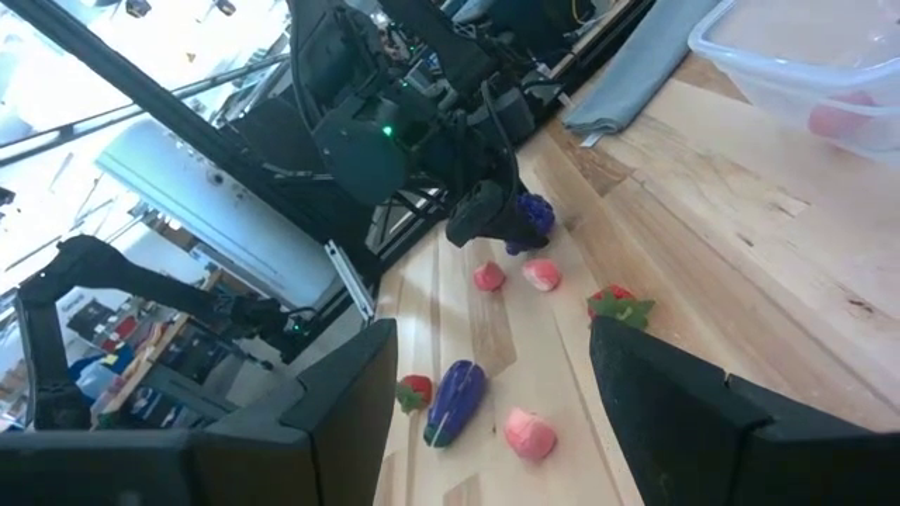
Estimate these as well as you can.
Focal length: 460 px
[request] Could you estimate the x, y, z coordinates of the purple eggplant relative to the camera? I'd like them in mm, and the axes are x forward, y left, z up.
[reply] (370, -10, -104)
